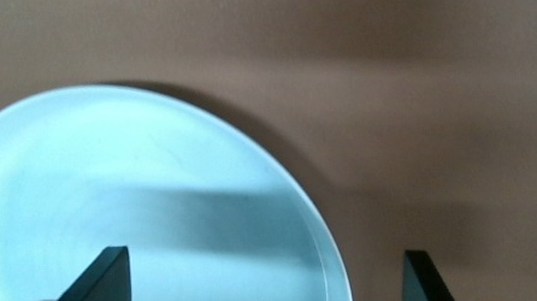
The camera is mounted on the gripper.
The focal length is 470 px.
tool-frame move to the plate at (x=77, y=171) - left: 83 mm, then up: 22 mm, then forward: 35 mm
